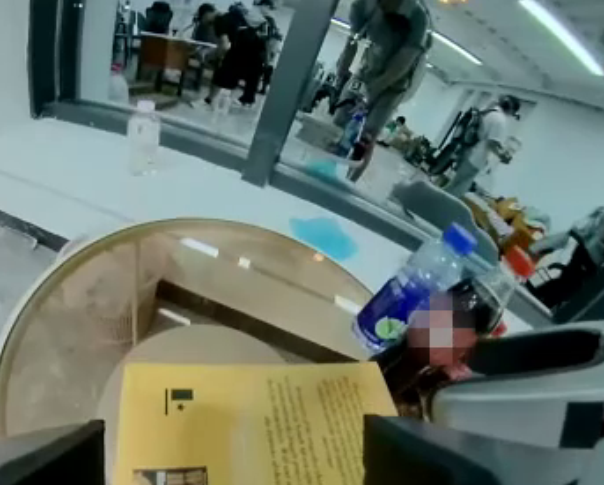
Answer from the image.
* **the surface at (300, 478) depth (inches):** 5.5
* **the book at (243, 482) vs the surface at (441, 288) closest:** book at (243, 482)
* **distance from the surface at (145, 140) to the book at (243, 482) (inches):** 26.5
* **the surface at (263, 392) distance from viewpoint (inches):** 7.2
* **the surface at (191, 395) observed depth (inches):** 6.3
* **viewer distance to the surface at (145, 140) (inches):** 21.6
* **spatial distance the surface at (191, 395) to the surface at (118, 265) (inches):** 12.4
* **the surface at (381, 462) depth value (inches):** 2.7
